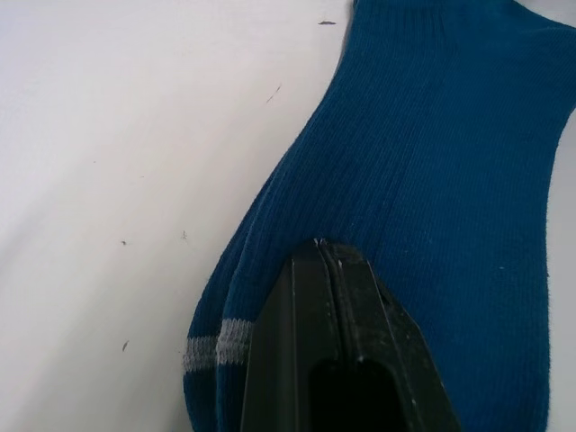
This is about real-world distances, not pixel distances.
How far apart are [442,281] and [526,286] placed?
0.092ft

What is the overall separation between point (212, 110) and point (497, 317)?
0.11 metres

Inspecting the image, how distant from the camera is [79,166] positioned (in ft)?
0.38

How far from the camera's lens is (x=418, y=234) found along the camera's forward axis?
0.328ft

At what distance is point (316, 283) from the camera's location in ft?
0.22

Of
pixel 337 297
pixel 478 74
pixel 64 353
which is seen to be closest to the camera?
pixel 337 297

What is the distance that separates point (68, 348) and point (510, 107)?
16.2cm

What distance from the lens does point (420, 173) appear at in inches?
4.32

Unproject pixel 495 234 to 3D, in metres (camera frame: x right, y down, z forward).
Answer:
(0.062, 0.006, 0.104)

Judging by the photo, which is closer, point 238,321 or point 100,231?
point 238,321

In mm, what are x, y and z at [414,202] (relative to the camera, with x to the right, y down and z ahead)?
(37, -4, 104)

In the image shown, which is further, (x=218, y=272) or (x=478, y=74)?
(x=478, y=74)

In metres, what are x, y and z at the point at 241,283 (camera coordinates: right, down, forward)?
(-0.010, 0.015, 0.080)

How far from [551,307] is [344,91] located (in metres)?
0.09

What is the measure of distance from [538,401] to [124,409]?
103mm

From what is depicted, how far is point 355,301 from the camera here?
0.211 ft

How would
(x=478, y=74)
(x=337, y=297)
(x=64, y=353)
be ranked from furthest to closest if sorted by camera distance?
(x=478, y=74), (x=64, y=353), (x=337, y=297)

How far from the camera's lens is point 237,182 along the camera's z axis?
0.375ft

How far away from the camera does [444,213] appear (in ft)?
0.34

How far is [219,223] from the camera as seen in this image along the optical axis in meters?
0.11

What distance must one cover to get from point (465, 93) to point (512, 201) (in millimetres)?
45

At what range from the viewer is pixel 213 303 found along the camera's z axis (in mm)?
82

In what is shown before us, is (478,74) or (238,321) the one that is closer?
(238,321)
